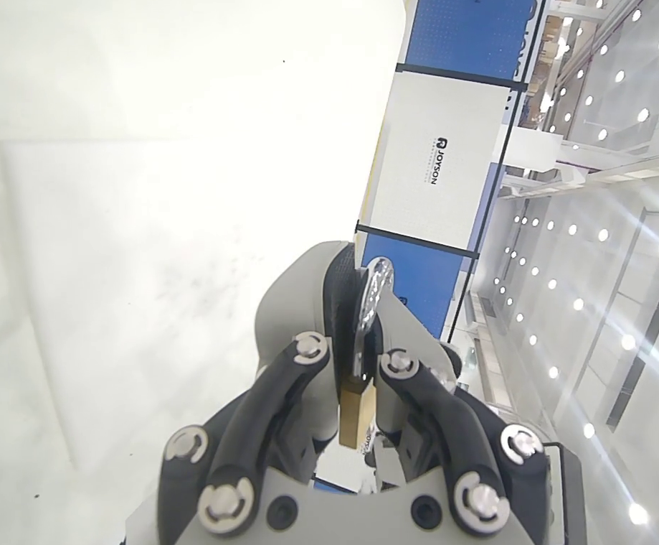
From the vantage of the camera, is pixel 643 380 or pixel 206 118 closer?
pixel 206 118

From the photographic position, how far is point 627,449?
6.366 metres

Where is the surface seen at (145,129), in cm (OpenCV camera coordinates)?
(-10.1, -7.8, 19.4)

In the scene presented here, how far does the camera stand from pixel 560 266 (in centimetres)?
939.5

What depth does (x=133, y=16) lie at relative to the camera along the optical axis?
0.544 feet

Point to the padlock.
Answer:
(356, 414)

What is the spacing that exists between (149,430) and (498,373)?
11360mm

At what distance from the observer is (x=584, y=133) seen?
8.939m

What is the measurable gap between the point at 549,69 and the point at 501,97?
10.447m

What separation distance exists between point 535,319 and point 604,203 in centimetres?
379.9

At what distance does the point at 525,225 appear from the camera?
34.512 feet

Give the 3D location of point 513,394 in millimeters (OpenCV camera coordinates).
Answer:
(5436, 3614, 9535)

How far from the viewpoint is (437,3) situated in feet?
8.382

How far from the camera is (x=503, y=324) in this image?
11.000 metres

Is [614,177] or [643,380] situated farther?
[614,177]

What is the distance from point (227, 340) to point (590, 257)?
10.799 m

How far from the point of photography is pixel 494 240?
10.970 m

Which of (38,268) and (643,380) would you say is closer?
(38,268)
